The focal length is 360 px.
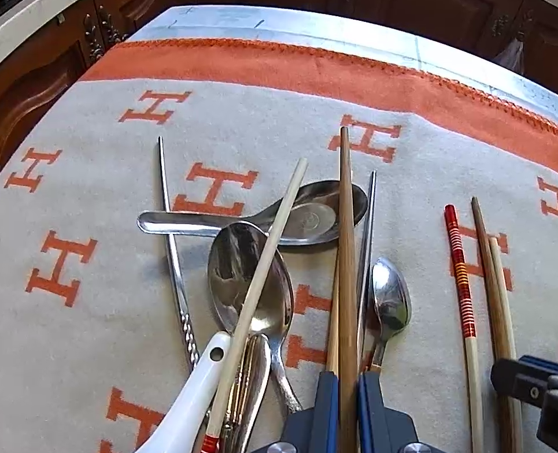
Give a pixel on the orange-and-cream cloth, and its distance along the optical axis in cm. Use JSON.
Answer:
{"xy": [53, 363], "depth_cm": 16.0}

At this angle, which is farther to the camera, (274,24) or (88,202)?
(274,24)

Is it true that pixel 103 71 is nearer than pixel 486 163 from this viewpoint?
No

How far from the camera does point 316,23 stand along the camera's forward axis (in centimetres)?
38.2

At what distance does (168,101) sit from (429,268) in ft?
0.79

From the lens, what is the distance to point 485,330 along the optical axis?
171 millimetres

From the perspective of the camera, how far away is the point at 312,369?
0.529 feet

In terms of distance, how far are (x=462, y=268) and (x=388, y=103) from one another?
16.0 cm

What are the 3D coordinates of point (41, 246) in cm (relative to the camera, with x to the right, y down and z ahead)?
(-16.2, 0.4, 20.3)

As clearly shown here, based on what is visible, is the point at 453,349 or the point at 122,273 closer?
the point at 453,349

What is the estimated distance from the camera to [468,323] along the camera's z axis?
17.1 centimetres

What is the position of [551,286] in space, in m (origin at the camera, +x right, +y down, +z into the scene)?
(0.182, 0.033, 0.187)

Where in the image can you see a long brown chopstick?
(344,225)

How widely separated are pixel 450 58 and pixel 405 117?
0.578 ft

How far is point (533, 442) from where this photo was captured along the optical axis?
131 millimetres

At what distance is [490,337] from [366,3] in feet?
2.60

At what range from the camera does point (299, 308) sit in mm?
179

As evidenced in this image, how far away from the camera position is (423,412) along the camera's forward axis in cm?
14.7

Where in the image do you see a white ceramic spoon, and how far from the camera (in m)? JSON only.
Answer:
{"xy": [169, 433], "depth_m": 0.131}

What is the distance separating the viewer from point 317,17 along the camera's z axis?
0.40m
